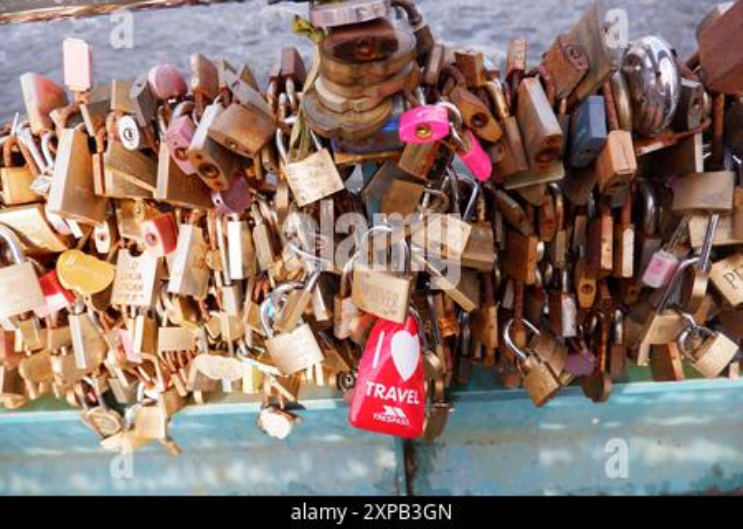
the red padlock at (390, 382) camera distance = 71.6 cm.
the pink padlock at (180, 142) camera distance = 71.2 cm.
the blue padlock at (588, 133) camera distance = 67.9 cm.
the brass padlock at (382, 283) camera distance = 70.2 cm.
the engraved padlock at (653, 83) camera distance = 68.3 cm.
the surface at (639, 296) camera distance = 80.1 cm.
